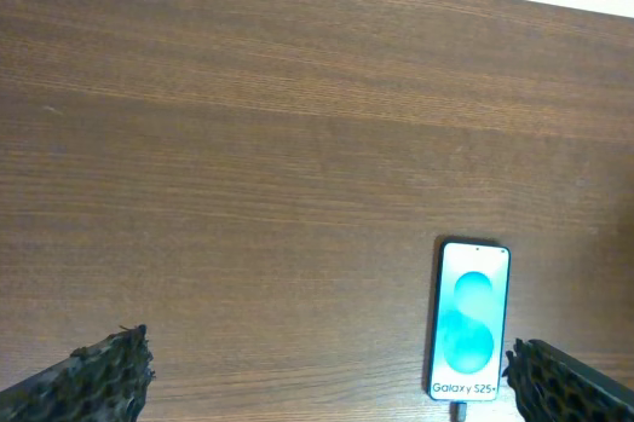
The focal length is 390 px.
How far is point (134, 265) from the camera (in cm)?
34.3
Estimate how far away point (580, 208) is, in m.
0.43
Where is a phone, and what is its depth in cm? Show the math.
Location: (473, 273)
Opposite edges: (461, 400), (475, 245)
Apparent span = sqrt((475 - 461)^2 + (400 - 245)^2) = 156 px
Actual span: about 15.6 cm
Depth = focal length * actual span / apparent span = 390 * 15.6 / 156 = 39.0 cm
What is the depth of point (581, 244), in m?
0.43
